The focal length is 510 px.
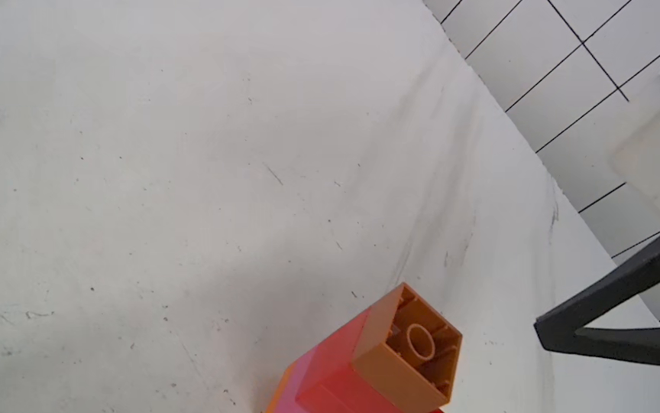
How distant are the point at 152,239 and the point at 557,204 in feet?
1.483

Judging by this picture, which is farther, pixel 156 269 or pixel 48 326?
pixel 156 269

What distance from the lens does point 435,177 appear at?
1.451 feet

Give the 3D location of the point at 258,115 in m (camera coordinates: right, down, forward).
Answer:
(-0.048, -0.055, 0.345)

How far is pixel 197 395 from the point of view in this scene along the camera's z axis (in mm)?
216

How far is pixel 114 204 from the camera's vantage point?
241 mm

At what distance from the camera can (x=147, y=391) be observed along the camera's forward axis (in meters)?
0.203

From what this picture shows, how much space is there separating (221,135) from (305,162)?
0.062 metres

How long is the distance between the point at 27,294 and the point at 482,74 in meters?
0.591

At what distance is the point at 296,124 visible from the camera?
0.365 meters

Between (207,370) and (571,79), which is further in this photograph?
(571,79)

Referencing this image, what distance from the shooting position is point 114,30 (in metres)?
0.305

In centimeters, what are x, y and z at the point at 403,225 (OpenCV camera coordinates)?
(5.1, 1.4, 37.9)

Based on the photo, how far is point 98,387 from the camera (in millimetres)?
192

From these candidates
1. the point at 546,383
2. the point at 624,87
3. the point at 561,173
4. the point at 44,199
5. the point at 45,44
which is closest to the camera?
the point at 44,199

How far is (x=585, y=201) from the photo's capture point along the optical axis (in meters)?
0.621

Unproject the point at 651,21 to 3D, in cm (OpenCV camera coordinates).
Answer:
(31.2, -16.7, 56.3)

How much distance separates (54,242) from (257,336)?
0.103 metres

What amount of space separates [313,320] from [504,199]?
10.99 inches

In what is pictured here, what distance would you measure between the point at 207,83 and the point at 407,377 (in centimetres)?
22.3

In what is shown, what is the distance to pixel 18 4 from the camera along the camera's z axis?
27.1 centimetres

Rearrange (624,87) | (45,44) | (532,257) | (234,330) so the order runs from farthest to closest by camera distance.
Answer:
(624,87)
(532,257)
(45,44)
(234,330)

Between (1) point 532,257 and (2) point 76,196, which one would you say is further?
(1) point 532,257
